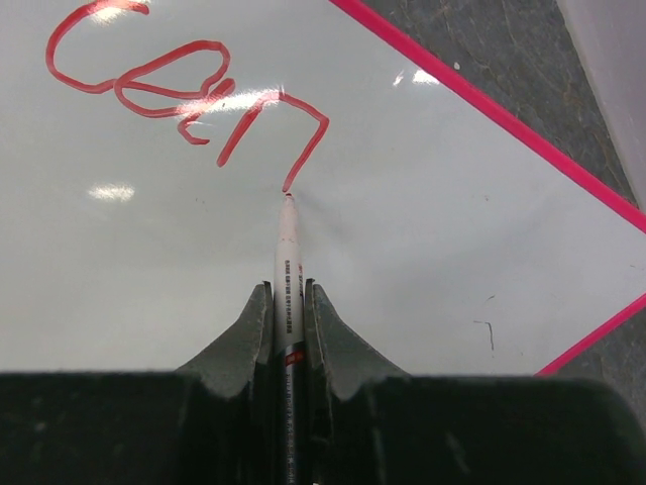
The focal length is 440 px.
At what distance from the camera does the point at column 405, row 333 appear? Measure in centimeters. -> 22.9 centimetres.
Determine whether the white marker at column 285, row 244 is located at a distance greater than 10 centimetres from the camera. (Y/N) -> Y.
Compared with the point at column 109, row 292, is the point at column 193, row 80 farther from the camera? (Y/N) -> N.
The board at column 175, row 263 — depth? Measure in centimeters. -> 21.1 centimetres.
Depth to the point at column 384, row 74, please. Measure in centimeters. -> 16.5 centimetres.
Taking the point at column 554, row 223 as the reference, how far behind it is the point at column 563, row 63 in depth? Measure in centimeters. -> 27.8 centimetres.
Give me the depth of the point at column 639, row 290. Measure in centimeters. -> 20.9 centimetres.
